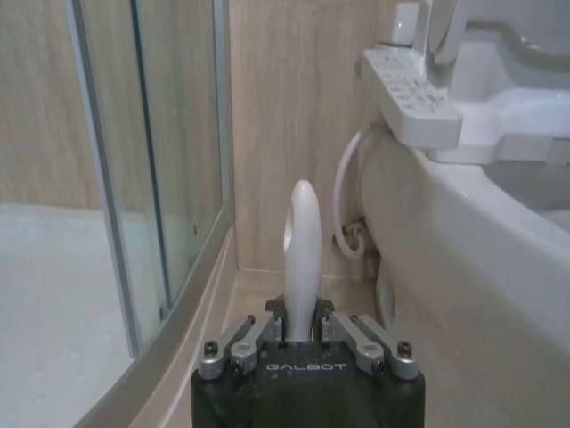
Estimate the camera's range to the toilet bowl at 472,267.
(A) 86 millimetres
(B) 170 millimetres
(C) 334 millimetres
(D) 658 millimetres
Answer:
C
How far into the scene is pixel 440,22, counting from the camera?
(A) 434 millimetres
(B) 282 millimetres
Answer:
A
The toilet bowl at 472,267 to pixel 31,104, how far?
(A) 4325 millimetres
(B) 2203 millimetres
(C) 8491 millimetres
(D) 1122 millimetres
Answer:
D
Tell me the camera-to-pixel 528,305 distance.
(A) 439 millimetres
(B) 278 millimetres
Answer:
B
